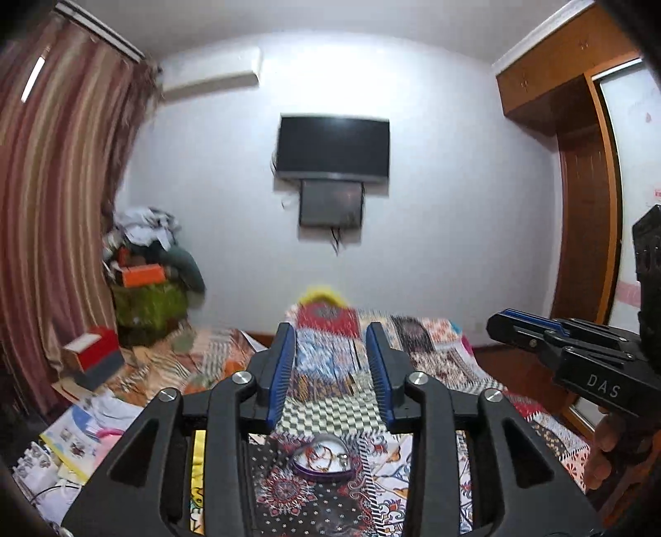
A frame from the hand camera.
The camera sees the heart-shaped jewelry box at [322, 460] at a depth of 34 cm.
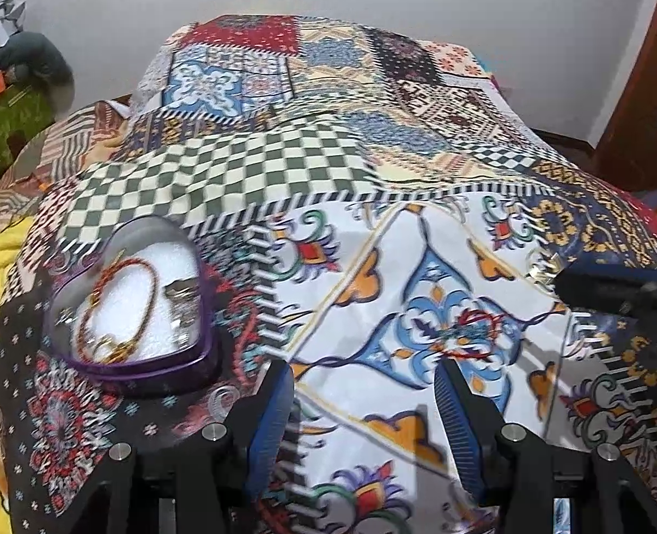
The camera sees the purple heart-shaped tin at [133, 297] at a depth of 16 cm.
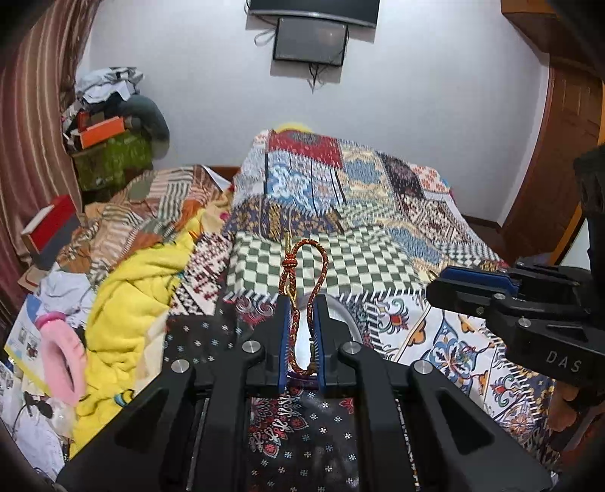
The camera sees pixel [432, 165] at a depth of 148 cm.
